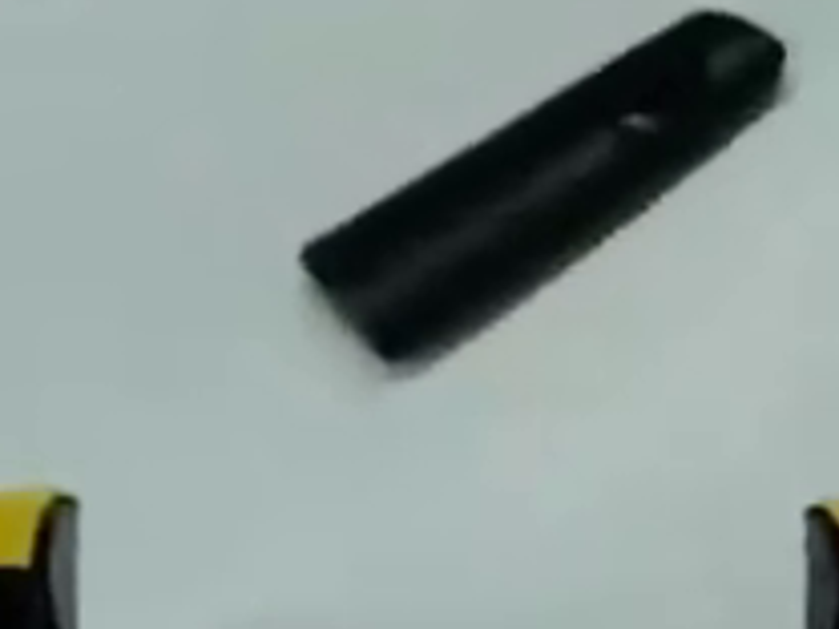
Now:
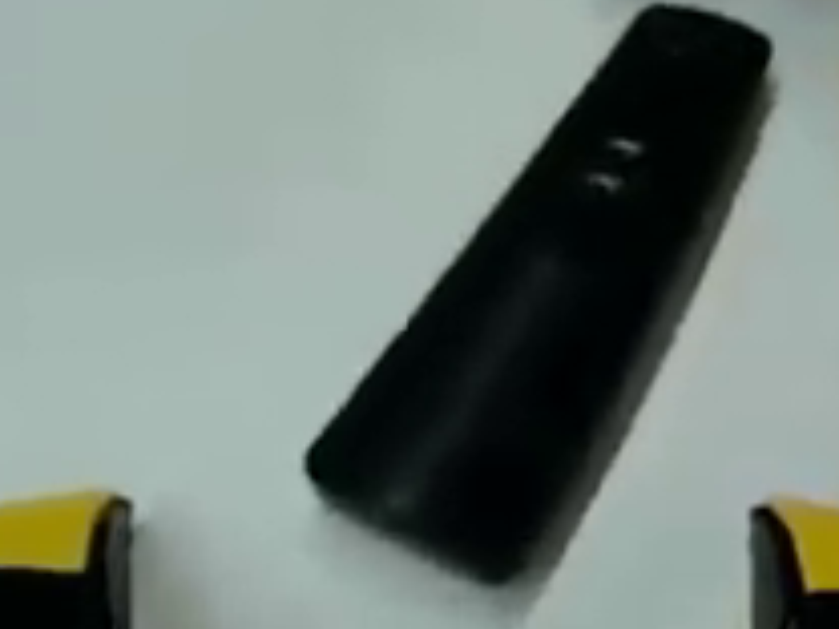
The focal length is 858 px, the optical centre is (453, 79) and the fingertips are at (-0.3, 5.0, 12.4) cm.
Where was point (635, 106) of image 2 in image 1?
[648, 91]
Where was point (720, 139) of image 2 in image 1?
[714, 127]
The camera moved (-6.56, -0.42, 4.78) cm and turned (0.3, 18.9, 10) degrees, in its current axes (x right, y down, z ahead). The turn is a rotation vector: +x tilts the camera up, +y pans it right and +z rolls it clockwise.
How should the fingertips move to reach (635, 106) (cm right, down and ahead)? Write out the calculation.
In image 1: (648, 91)
Lens distortion: small
With the camera's turn undone = (648, 91) rotated by (-0.3, -18.9, -10) degrees = (362, 86)
Disparity in x = 362 - 635 = -273 px
Pixels from centre = 362 - 453 = -91 px
Depth = (focal length * move right - pixels from centre * move ahead) / disparity = (858 * (-6.56) - (-91) * 4.78) / (-273) = (-5628.48 - (-434.98)) / (-273) = -5193.5 / (-273) = 19.0 cm
Right of the camera = (x - centre x) * depth / focal length = (635 - 453) * 19.0 / 858 = 4.0 cm
Down from the camera = (y - centre y) * depth / focal length = (106 - 79) * 19.0 / 858 = 0.6 cm
From the fingertips = (right, down, depth) - fingertips = (4.0, 0.6, 19.0) - (-0.3, 5.0, 12.4) = (4.3, -4.4, 6.6) cm
If I closed now, would that point be between the fingertips? no
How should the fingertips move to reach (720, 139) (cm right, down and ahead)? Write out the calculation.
In image 1: (714, 127)
Lens distortion: small
With the camera's turn undone = (714, 127) rotated by (-0.3, -18.9, -10) degrees = (429, 109)
Disparity in x = 429 - 720 = -291 px
Pixels from centre = 429 - 453 = -24 px
Depth = (focal length * move right - pixels from centre * move ahead) / disparity = (858 * (-6.56) - (-24) * 4.78) / (-291) = (-5628.48 - (-114.72)) / (-291) = -5513.76 / (-291) = 18.9 cm
Right of the camera: about 6.1 cm
Down from the camera: about 1.4 cm
From the fingertips = (right, down, depth) - fingertips = (6.1, 1.4, 18.9) - (-0.3, 5.0, 12.4) = (6.4, -3.6, 6.5) cm
If I closed now, would that point be between the fingertips? no
